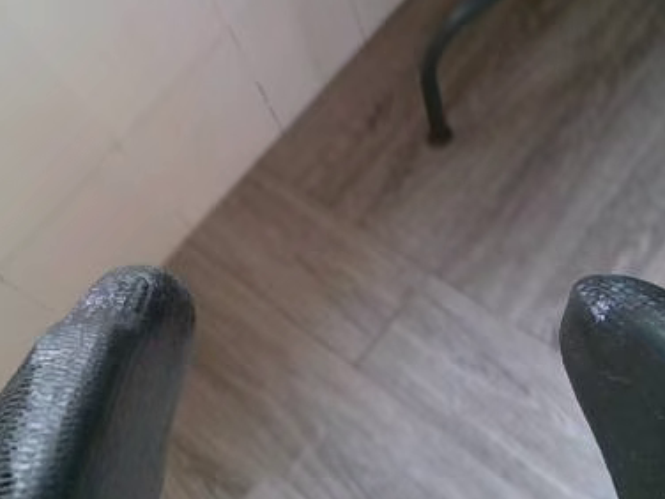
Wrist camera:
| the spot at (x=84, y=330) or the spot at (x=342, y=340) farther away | the spot at (x=342, y=340) |
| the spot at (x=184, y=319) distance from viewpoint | 10.0 cm |
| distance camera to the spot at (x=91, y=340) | 7.4 cm |
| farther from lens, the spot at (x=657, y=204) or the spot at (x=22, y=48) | the spot at (x=657, y=204) |
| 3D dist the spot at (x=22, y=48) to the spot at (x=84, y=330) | 69.7 cm |
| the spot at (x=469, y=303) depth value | 83.8 cm |
